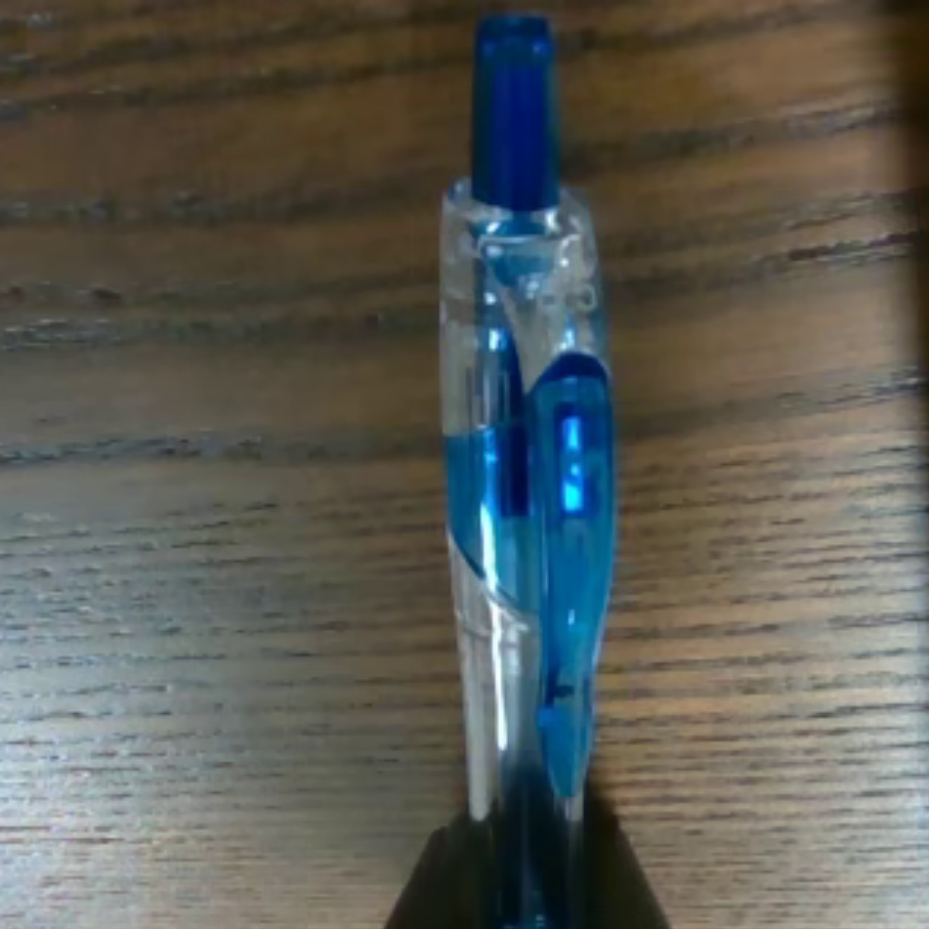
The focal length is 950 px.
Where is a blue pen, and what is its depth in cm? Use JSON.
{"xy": [520, 317], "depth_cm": 6.8}
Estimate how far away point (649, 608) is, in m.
0.084
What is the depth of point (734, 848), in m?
0.094
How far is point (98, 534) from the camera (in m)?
0.089
